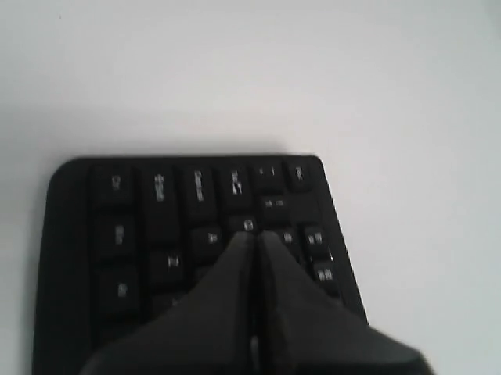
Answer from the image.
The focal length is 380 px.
Along the approach vector, what's the offset from the TCP to the keyboard seen at (138, 226)? Give it in inches. Digits only.
1.9

The keyboard seen at (138, 226) left of the gripper? (Y/N)
Y

